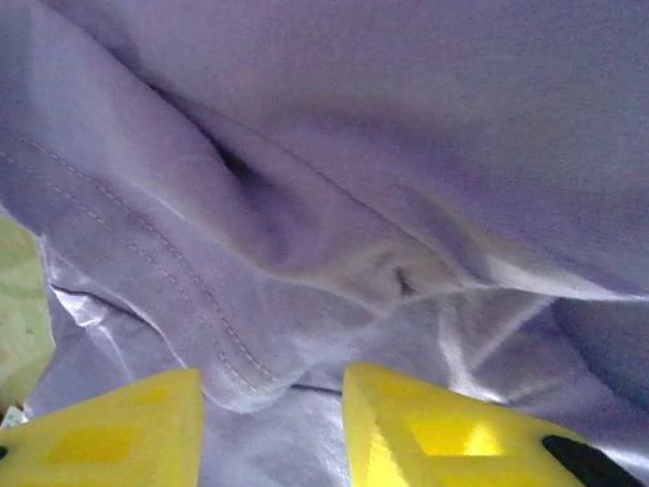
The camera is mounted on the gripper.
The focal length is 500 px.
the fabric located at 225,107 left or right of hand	left
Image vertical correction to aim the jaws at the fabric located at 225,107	up
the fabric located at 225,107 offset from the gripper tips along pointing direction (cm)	4.0
